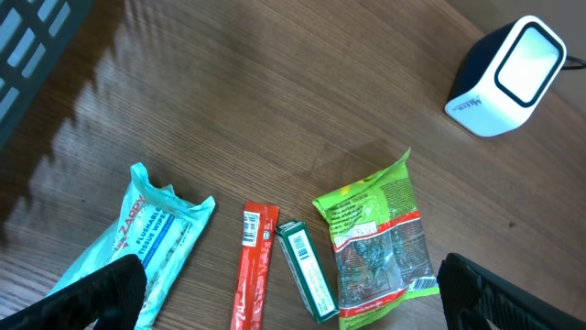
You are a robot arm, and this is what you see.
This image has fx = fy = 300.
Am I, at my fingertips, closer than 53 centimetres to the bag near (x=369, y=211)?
Yes.
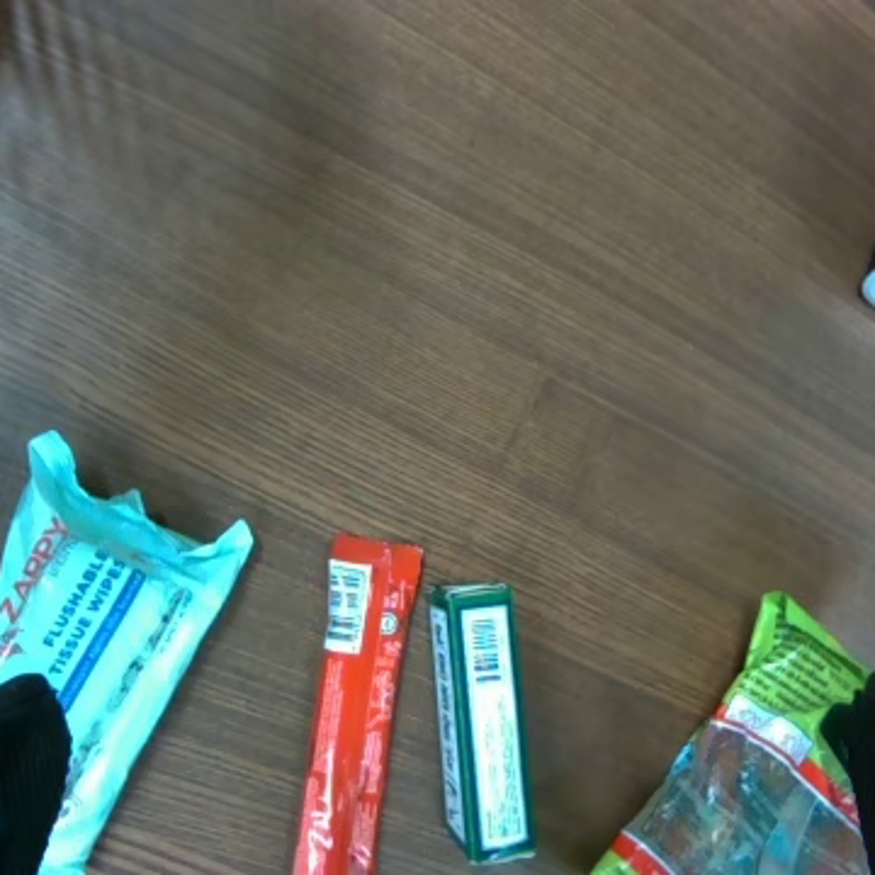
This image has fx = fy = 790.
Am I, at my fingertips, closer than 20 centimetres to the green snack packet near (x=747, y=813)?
No.
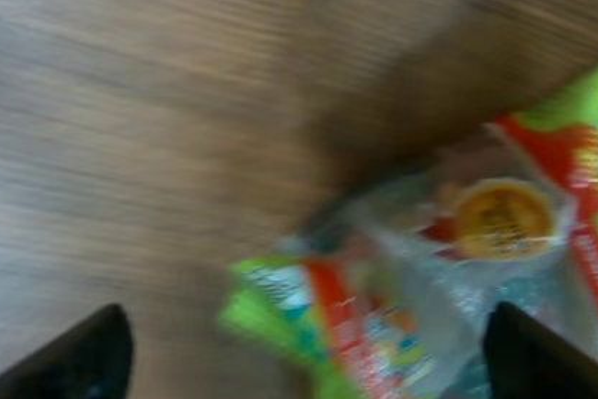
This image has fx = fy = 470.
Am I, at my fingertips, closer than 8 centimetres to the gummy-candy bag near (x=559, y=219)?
Yes.
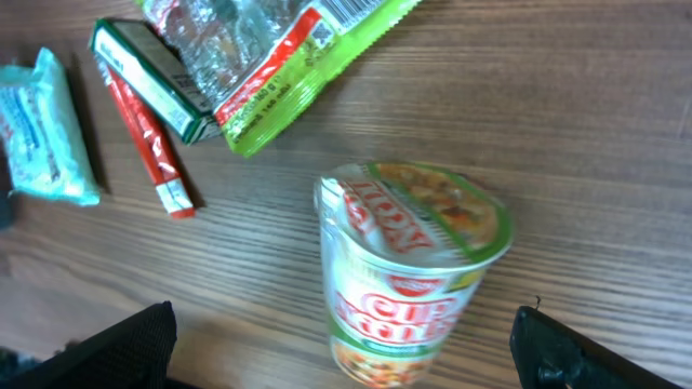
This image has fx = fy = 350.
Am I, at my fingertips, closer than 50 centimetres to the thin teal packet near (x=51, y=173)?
Yes.
